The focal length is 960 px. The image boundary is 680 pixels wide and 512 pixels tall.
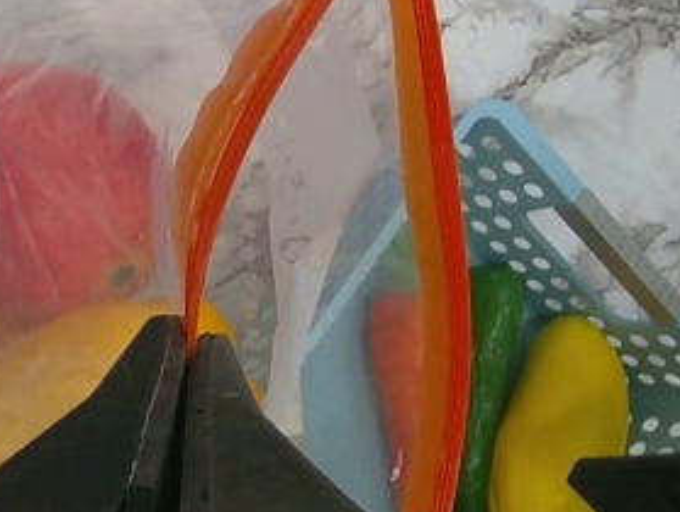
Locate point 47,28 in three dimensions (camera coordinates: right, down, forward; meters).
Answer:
(-0.117, -0.092, 0.371)

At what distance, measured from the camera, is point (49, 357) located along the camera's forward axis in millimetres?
256

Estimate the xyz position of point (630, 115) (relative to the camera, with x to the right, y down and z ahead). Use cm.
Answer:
(16.2, -7.9, 55.9)

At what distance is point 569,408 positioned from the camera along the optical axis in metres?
0.452

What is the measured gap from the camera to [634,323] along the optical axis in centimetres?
46.6

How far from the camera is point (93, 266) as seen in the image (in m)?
0.262

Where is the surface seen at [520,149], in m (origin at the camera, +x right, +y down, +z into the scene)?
(0.073, -0.044, 0.405)

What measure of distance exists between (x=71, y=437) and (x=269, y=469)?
0.82 inches

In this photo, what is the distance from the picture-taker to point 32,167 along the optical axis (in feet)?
0.867

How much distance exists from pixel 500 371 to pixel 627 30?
0.747 ft

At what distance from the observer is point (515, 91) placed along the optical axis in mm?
516

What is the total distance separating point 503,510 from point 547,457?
32 millimetres

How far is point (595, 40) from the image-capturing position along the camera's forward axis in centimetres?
54.8

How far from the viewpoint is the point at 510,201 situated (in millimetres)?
437

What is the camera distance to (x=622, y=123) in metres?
0.556
